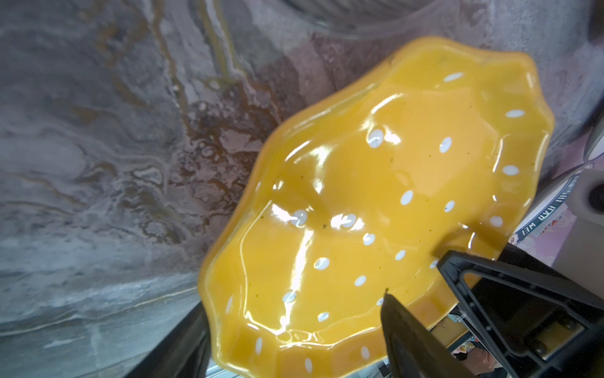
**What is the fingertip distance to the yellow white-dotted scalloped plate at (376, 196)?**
About 0.066 meters from the yellow white-dotted scalloped plate at (376, 196).

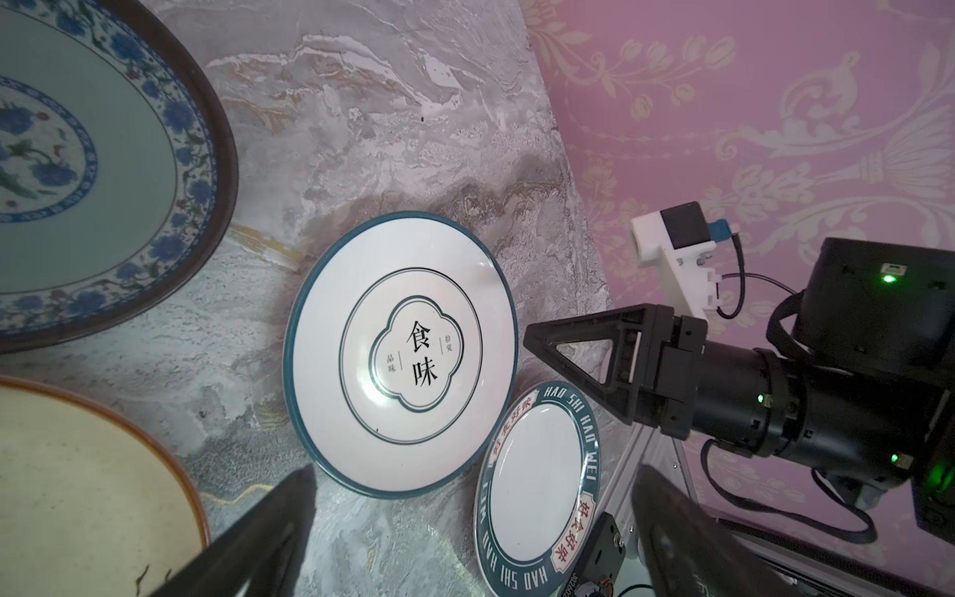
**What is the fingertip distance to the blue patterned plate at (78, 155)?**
About 0.207 meters from the blue patterned plate at (78, 155).

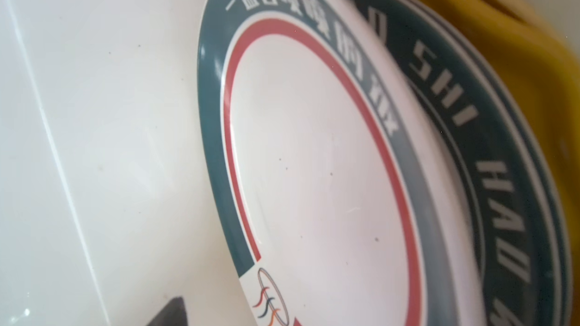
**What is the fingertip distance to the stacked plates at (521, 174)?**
About 0.071 meters from the stacked plates at (521, 174).

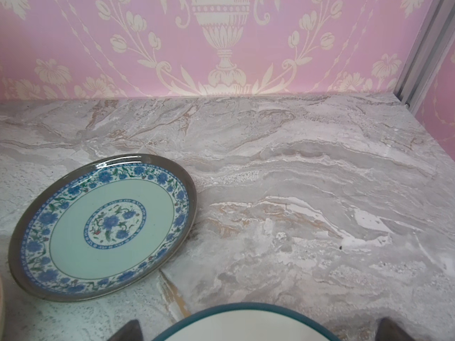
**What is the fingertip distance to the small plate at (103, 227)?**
About 0.190 meters from the small plate at (103, 227).

